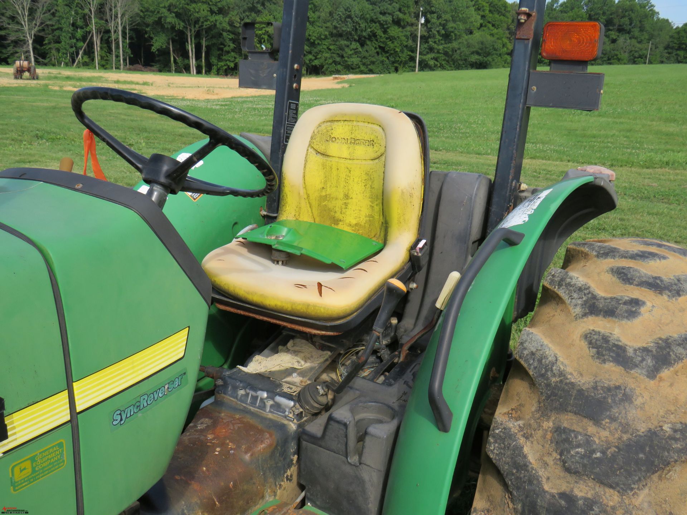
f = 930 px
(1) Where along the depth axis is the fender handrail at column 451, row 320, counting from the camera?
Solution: 1.676 metres
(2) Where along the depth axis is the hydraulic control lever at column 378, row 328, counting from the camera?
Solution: 1.970 metres
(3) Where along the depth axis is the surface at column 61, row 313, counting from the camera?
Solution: 1.446 metres
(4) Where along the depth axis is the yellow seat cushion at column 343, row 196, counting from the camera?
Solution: 2.487 metres
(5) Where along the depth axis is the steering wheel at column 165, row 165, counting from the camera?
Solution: 1.719 metres
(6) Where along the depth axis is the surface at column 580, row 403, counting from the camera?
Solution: 1.640 metres
